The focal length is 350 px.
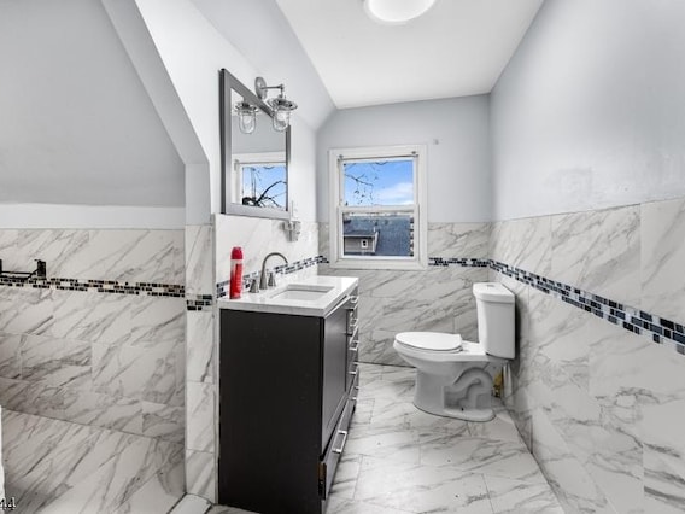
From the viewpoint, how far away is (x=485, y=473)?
1844mm

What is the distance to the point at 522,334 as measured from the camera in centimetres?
216

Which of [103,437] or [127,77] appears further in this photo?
[103,437]

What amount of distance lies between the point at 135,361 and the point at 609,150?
8.33 feet

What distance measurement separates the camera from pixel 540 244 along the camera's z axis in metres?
1.85

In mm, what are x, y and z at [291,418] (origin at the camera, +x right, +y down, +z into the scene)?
(-223, 696, 1514)

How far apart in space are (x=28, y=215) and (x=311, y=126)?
218 centimetres

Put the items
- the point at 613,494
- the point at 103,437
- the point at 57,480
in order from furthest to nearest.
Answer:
the point at 103,437, the point at 57,480, the point at 613,494

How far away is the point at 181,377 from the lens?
200cm

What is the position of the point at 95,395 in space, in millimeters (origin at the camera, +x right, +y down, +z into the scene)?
(-1543, 863, 2166)

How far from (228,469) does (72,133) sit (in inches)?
72.1

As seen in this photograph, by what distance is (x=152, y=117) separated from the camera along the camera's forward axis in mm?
1652

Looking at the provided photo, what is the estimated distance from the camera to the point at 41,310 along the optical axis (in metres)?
2.27

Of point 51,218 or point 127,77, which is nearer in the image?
point 127,77

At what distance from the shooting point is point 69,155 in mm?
1866

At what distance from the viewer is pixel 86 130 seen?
1.75 meters

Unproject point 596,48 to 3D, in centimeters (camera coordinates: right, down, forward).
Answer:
(95, -78, 133)

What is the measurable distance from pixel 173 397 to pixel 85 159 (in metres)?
1.41

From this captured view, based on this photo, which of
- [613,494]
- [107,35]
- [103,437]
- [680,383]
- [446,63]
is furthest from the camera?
[446,63]

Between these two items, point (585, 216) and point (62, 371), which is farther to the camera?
point (62, 371)

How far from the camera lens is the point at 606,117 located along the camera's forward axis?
1.27 m

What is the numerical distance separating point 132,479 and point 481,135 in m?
3.42

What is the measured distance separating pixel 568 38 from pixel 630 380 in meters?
1.42
